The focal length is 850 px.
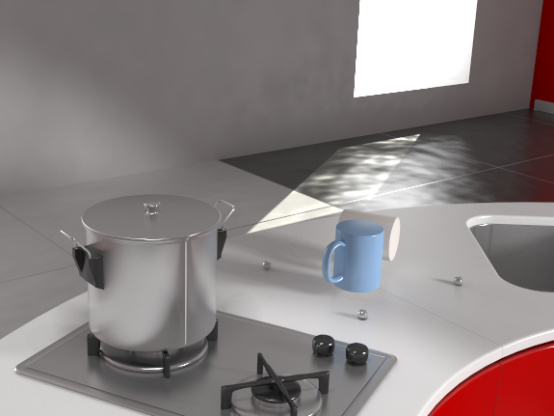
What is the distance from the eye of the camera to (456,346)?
4.19ft

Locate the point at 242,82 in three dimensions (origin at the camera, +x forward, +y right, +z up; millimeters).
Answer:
(5488, -222, 804)

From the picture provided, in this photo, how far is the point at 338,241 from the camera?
4.54 feet

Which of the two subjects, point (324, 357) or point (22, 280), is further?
point (22, 280)

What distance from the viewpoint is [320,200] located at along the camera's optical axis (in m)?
4.81

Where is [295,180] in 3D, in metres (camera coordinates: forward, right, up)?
(5.15, 0.11, 0.16)

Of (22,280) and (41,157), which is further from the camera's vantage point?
(41,157)

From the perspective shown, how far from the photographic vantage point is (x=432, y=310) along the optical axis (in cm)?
140

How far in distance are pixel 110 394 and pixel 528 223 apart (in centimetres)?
111

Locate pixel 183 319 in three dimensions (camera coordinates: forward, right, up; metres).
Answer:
(1.15, -0.12, -0.15)

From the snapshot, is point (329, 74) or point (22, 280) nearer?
point (22, 280)

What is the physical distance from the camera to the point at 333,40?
589 cm

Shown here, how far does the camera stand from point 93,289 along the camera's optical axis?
3.79ft

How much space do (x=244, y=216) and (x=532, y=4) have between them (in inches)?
157

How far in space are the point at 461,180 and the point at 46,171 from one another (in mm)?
2491

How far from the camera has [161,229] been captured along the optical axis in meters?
1.12

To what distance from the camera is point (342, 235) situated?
4.56 ft

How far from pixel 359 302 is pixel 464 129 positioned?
5.46 meters

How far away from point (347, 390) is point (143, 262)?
0.32m

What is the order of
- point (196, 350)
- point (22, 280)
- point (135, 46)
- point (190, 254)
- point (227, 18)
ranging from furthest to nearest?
point (227, 18) → point (135, 46) → point (22, 280) → point (196, 350) → point (190, 254)

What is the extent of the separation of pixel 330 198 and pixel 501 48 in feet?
9.94

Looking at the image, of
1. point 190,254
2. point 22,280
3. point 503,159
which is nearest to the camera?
point 190,254

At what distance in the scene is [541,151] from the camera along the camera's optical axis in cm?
609
